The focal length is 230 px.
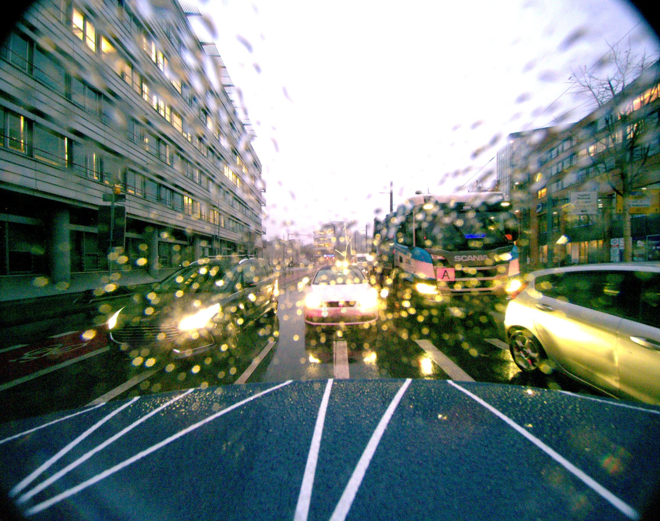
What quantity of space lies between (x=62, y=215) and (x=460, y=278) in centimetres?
1632

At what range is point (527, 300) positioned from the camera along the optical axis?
10.0 ft

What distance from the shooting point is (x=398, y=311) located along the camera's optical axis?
729cm

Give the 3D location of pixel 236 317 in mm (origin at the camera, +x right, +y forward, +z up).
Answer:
(-1757, 4284, -999)

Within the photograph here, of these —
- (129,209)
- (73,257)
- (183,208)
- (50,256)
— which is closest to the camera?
(50,256)

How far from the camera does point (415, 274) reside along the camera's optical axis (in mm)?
5323

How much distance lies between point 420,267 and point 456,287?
869mm

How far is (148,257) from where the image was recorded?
53.9ft

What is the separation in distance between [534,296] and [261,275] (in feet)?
18.9

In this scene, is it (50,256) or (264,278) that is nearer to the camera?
(264,278)

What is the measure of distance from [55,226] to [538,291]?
17014 mm

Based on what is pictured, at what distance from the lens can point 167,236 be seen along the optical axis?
19.2 metres

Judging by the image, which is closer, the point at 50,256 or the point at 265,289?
the point at 265,289

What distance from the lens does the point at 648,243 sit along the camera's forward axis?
27992 millimetres

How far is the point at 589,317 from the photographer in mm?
2708

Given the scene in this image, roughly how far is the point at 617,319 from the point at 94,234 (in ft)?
63.5

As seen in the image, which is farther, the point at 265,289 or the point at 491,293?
the point at 265,289

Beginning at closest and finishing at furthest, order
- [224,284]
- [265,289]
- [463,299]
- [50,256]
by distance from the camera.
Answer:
[463,299] → [265,289] → [224,284] → [50,256]

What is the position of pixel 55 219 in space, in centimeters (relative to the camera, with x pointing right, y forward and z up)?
(-1245, 1047, 196)

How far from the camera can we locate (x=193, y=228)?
20.9 metres

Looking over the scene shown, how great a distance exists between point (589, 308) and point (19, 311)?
1530 centimetres

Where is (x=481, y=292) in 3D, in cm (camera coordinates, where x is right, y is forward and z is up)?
(324, 501, -63)

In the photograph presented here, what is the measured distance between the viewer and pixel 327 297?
5330mm
